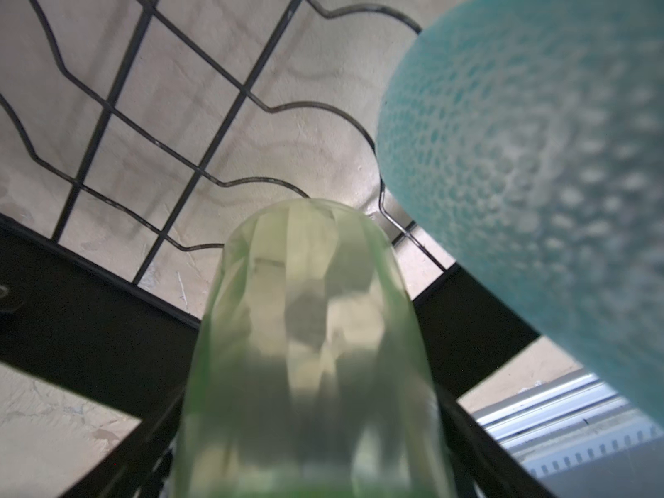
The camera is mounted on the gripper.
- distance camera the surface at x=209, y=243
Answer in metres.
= 0.148
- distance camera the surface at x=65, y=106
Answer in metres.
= 0.109
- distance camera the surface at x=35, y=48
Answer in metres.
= 0.099
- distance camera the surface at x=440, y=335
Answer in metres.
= 0.135
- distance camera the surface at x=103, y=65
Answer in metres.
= 0.102
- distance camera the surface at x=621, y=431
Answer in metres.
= 0.287
